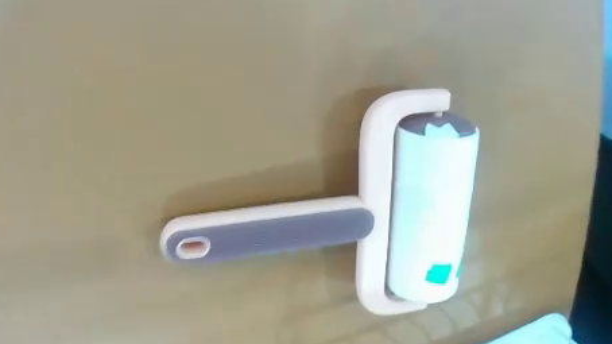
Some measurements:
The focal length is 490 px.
With image rows numbered from the top starting at zero, is the row number of the lint roller larger than that of the roll?
Yes.

If the camera pans left, will the lint roller drift toward the middle of the frame?
No.

Mirror this picture across its horizontal midline: is the roll now left or right of centre?
Right.

